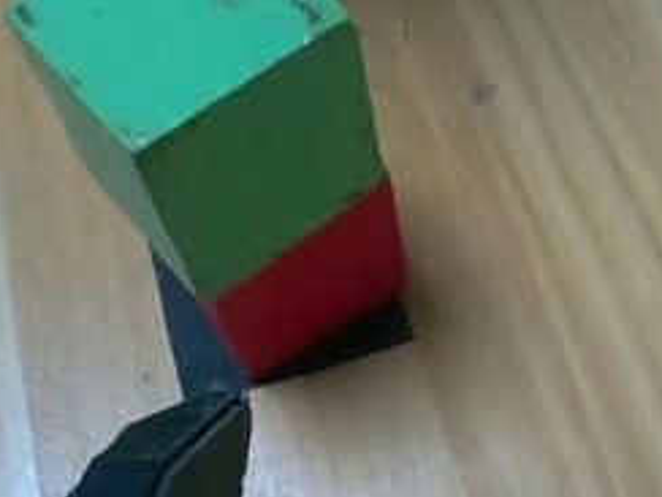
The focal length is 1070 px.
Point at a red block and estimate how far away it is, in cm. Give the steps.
Pixel: (337, 272)
Opposite edges: (232, 347), (400, 232)
Size in the image = sqrt((400 - 232)**2 + (347 - 232)**2) = 204 px
Real size ~ 3.9 cm
Depth = focal length * real size / size in the image = 1070 * 3.9 / 204 = 20.5 cm
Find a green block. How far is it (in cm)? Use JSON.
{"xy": [199, 69], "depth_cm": 15.4}
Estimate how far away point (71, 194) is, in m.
0.238
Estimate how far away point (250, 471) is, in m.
0.206
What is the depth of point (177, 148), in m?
0.153
